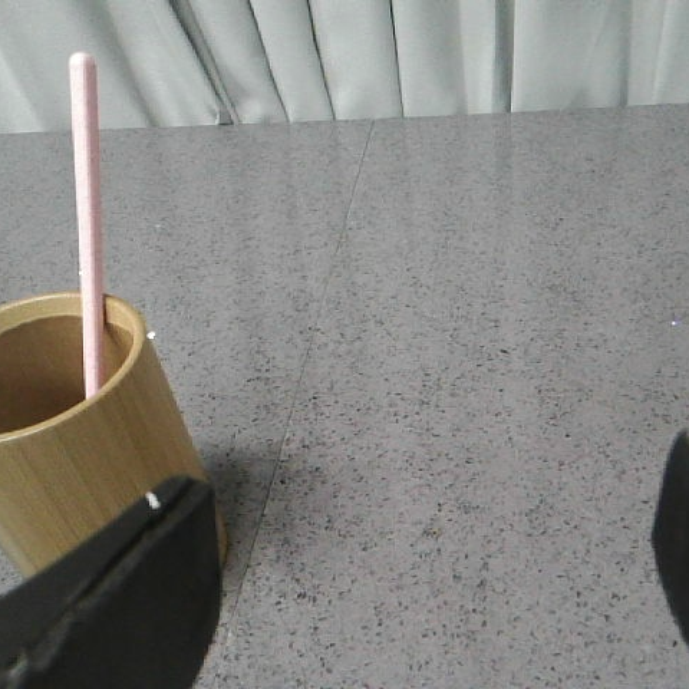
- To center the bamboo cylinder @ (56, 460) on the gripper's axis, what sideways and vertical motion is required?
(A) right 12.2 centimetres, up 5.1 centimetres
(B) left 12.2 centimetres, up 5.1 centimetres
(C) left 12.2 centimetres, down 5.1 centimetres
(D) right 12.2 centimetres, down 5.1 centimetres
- (C) left 12.2 centimetres, down 5.1 centimetres
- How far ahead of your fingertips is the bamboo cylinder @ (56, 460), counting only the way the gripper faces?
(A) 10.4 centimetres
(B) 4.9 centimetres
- (A) 10.4 centimetres
